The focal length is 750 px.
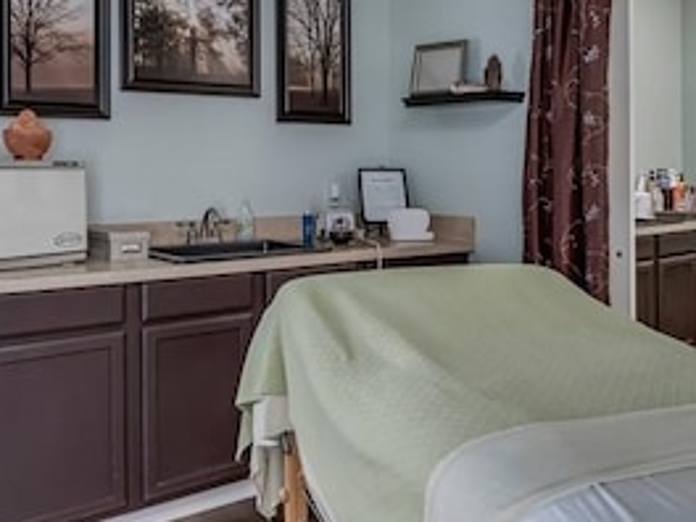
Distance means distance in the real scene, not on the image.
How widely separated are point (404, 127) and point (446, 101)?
479 mm

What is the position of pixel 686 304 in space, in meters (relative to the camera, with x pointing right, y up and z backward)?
(1.98, -0.25, -4.17)

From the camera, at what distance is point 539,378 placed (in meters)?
1.66

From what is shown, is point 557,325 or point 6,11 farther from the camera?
point 6,11

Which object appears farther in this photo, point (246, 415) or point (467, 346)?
point (246, 415)

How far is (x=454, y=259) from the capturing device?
3.35m

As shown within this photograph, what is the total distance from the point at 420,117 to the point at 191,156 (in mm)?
1091

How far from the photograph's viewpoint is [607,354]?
5.93 feet

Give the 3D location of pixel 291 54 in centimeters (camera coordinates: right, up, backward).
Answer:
(-25, 97, -346)

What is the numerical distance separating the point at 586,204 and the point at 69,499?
202 centimetres

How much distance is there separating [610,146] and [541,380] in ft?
4.37

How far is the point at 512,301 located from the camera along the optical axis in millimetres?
2129

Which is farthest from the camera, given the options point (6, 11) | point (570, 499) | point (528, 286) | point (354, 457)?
point (6, 11)

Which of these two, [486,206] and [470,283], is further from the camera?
[486,206]

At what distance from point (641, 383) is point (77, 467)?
1.86 metres

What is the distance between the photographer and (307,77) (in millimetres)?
3510

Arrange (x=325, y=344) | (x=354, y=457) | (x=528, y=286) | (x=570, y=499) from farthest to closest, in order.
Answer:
1. (x=528, y=286)
2. (x=325, y=344)
3. (x=354, y=457)
4. (x=570, y=499)

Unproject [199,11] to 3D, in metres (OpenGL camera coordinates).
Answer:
(-0.62, 1.08, -3.21)

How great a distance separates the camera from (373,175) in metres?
3.57

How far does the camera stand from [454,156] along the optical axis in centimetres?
342

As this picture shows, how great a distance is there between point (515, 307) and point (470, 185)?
1326 millimetres

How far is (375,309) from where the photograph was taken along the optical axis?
1984 mm

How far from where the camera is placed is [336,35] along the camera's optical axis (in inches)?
141
